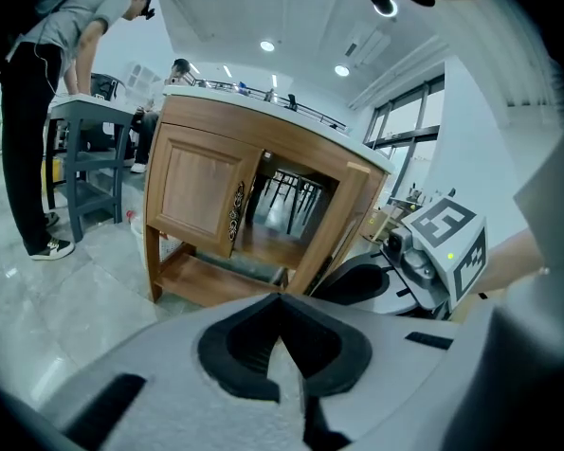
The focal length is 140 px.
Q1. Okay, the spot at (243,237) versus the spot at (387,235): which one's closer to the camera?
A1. the spot at (243,237)

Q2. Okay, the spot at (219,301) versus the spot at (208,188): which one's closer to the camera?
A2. the spot at (208,188)

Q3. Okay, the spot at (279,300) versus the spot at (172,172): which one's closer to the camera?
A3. the spot at (279,300)

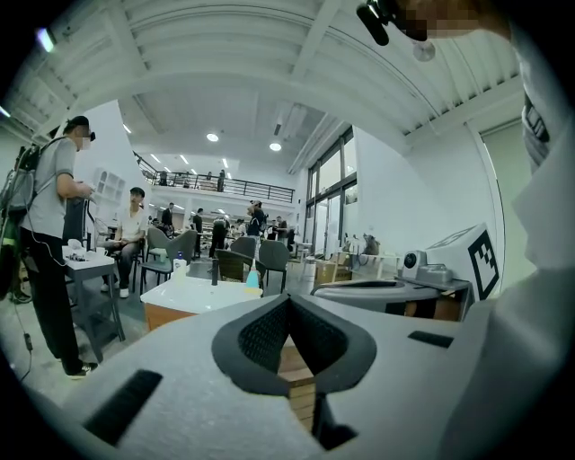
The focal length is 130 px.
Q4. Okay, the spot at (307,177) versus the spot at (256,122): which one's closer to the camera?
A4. the spot at (256,122)

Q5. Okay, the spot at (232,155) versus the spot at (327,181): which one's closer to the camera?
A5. the spot at (327,181)

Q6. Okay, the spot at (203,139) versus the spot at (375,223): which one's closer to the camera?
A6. the spot at (375,223)

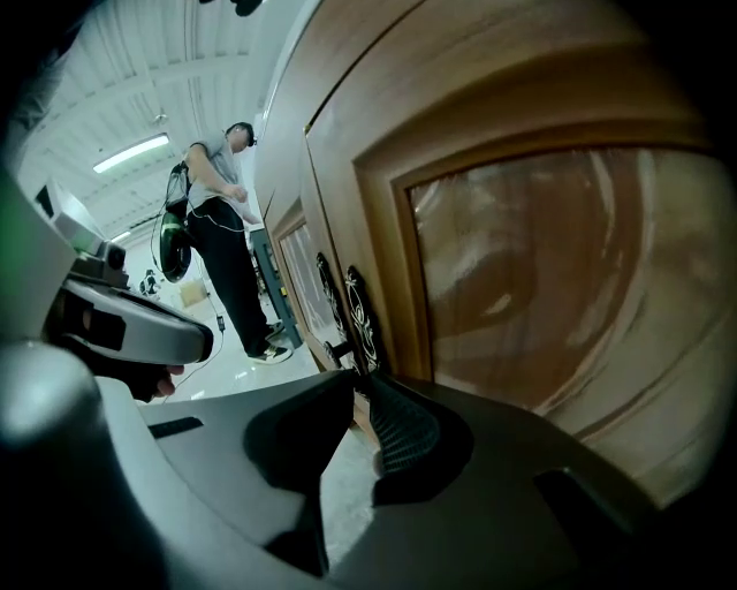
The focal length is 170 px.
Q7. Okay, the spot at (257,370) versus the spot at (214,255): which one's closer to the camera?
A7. the spot at (214,255)

